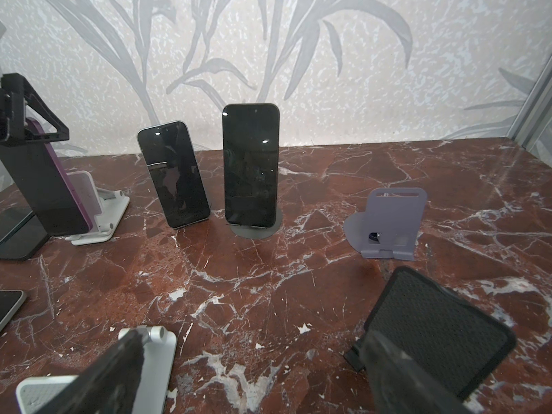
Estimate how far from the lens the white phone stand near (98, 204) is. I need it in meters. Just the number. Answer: 0.365
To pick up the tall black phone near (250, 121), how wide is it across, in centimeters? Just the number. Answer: 7.0
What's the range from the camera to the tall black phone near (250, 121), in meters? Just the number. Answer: 0.281
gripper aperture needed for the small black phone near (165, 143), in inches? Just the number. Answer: 2.7
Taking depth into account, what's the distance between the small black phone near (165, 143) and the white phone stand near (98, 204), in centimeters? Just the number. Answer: 14.5
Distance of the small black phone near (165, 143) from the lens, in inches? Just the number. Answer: 13.2
